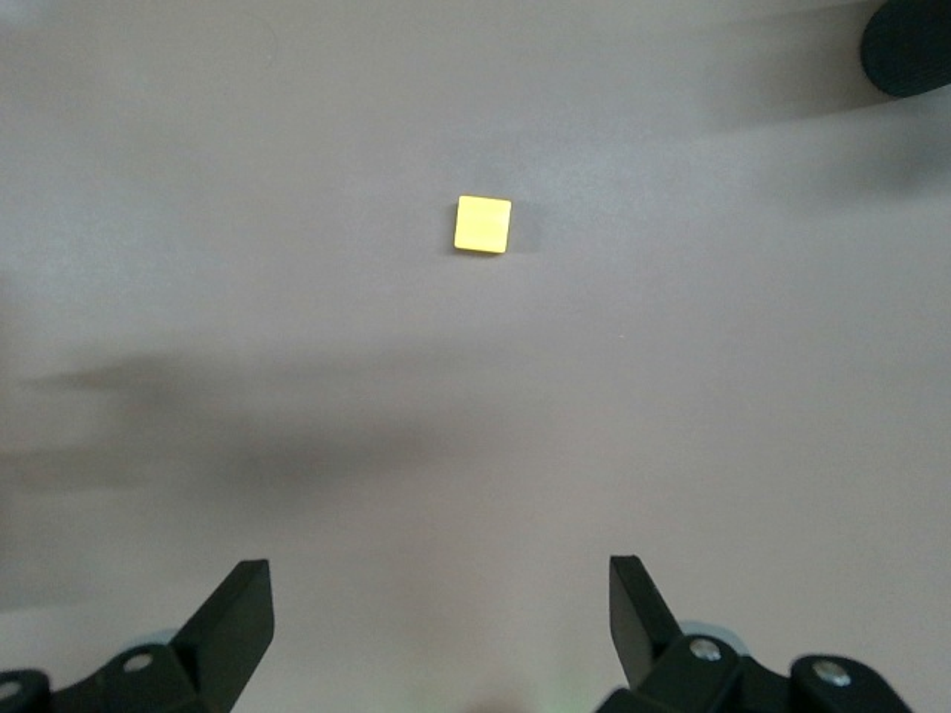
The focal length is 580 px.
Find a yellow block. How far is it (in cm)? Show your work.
Location: (480, 219)
Edge pixels: (479, 249), (485, 198)
Apparent size = sqrt((485 - 479)**2 + (249 - 198)**2) = 51 px
Physical size ~ 4.9 cm
Distance from the camera = focal length * physical size / apparent size = 580 * 4.9 / 51 = 55.7 cm
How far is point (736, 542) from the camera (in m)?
0.65
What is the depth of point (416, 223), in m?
0.59
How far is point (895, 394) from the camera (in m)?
0.62
